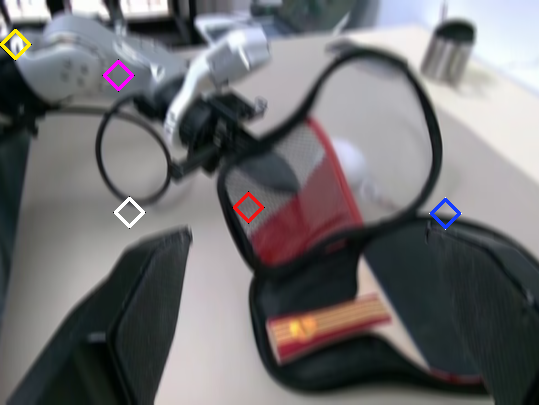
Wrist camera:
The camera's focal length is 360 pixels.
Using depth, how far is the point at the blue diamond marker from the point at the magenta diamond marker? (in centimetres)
Around 34.8 centimetres
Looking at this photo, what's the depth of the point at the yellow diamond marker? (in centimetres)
Around 26.9 centimetres
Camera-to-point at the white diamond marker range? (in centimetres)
Around 37.8 centimetres
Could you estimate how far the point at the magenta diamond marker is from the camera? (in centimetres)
Around 30.1 centimetres
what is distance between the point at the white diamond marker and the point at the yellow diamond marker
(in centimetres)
Around 17.4 centimetres
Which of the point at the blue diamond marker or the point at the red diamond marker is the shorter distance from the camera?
The point at the red diamond marker
